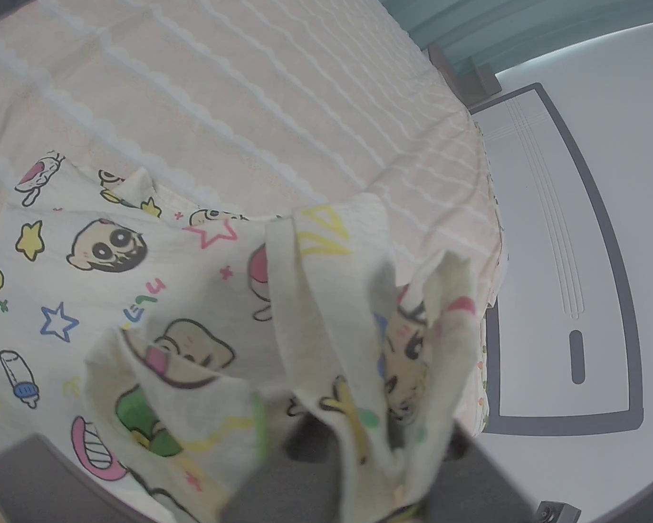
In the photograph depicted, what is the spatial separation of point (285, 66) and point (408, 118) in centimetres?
35.5

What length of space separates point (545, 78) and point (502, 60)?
0.34 meters

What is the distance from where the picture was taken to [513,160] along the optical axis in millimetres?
778

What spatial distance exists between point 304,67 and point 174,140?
0.834 ft

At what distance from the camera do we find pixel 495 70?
98.1 centimetres

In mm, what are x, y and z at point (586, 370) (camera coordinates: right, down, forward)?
(684, 327, 410)

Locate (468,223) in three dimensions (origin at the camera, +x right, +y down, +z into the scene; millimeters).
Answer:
(312, -83, 483)

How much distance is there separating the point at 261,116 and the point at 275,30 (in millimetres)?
192

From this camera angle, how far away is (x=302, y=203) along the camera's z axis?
293mm

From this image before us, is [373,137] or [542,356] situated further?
[542,356]

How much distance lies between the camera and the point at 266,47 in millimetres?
284

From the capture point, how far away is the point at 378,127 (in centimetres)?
43.7

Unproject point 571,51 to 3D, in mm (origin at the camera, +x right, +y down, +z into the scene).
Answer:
(1268, -1140, 611)

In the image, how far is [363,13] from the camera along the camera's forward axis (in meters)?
0.53

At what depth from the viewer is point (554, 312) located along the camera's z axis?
53.4 cm

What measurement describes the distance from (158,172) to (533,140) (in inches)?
48.06

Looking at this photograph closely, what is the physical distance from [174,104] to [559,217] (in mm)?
1009

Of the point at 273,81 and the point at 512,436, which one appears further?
the point at 512,436

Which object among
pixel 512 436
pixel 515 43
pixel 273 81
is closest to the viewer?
pixel 273 81

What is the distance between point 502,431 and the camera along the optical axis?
54.2cm

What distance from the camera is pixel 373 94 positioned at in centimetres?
45.3

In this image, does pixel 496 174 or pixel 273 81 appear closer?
pixel 273 81

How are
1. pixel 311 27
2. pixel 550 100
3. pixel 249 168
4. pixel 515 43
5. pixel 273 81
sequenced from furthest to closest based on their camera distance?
pixel 515 43
pixel 550 100
pixel 311 27
pixel 273 81
pixel 249 168
